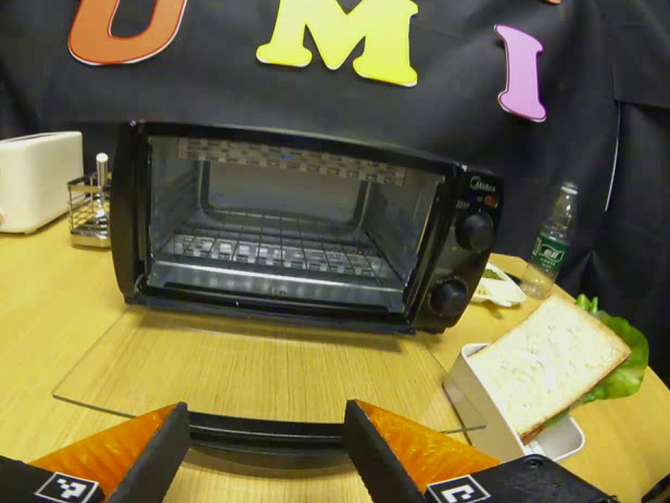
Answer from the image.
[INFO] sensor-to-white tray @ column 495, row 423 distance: 18.7 cm
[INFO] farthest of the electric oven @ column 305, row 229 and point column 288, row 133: The electric oven @ column 305, row 229
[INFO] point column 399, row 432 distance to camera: 11.2 cm
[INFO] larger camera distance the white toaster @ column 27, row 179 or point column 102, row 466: The white toaster @ column 27, row 179
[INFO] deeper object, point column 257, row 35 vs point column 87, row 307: Point column 257, row 35
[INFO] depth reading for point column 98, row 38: 45.4 cm
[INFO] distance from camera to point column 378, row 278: 34.7 cm
